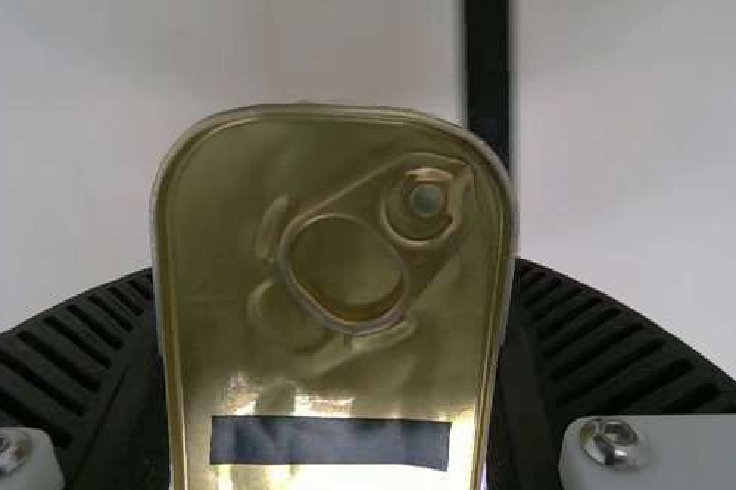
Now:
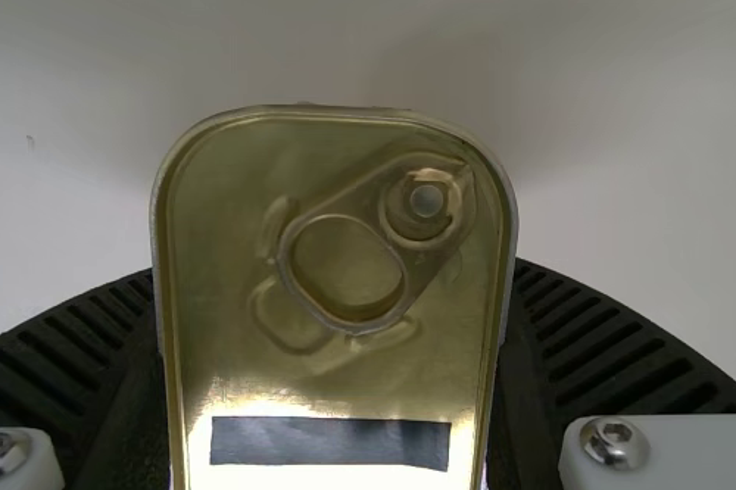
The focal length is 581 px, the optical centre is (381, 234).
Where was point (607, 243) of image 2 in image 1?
out of view
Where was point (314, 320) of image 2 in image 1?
moved
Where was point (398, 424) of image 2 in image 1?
moved
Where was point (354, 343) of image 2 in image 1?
moved
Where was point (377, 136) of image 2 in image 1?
moved
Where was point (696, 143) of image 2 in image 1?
out of view
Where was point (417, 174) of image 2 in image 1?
moved
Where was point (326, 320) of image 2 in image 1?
moved
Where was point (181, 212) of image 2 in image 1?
on the gripper
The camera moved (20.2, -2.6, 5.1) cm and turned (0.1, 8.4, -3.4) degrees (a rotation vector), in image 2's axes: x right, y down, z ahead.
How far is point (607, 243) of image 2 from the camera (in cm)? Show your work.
Same point in image 1: out of view, so can't triangulate
Depth by eye ~ 17.4 cm
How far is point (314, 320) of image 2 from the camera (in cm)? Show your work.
Same point in image 1: it moved, so can't triangulate
Depth by eye ~ 8.9 cm
